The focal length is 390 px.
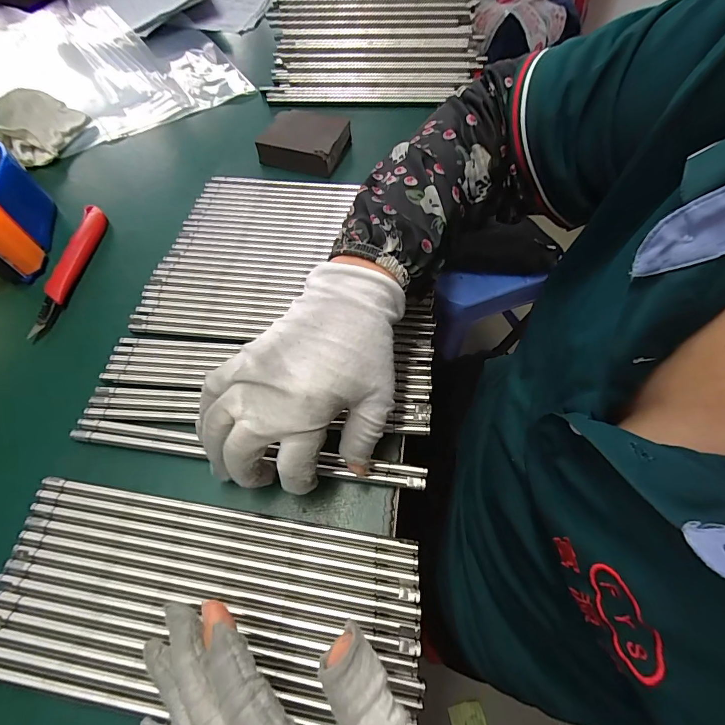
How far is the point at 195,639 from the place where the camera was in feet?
0.603

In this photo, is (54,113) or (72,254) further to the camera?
(54,113)

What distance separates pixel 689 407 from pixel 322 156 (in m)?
0.372

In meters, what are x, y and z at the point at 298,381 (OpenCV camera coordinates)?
(-0.035, 0.010, 0.212)

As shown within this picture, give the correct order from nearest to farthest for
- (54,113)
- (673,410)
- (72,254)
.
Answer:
(673,410), (72,254), (54,113)

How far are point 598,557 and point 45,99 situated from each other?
0.688 m

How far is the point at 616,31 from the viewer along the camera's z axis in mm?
213

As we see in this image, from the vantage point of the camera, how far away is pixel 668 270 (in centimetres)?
16.7

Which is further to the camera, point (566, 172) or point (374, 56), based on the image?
point (374, 56)

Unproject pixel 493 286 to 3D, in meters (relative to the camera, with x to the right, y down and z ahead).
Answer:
(0.240, -0.141, 0.719)

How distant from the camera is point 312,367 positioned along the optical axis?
214 mm

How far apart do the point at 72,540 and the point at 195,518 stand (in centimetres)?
7.5

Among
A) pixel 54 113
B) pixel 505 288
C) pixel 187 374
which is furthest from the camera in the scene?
pixel 505 288

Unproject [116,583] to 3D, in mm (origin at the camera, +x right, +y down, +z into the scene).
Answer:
(-143, 129, 227)

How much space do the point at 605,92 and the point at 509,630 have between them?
1.275 feet

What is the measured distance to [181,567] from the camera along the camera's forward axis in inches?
9.04

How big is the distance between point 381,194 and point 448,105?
0.080 m

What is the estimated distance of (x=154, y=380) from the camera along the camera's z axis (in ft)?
0.960

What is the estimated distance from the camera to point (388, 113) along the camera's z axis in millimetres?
478

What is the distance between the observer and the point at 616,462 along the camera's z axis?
0.171m

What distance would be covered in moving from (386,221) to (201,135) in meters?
0.349

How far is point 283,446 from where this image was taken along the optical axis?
0.212 m
